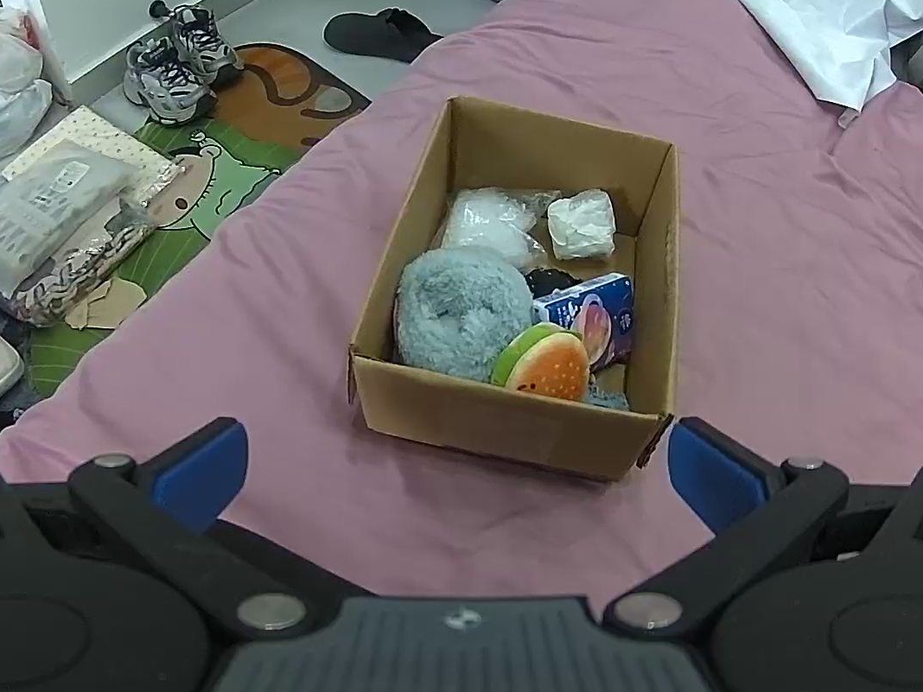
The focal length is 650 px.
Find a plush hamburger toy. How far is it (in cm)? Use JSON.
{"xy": [547, 362], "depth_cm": 31.1}
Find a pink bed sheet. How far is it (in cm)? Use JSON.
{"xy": [883, 288], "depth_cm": 43.8}
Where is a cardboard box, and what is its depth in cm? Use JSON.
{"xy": [485, 143], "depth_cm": 42.9}
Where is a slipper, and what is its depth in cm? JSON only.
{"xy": [393, 34], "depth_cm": 127.9}
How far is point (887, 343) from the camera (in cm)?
40.6
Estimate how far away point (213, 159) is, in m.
1.104
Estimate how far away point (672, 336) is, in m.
0.304
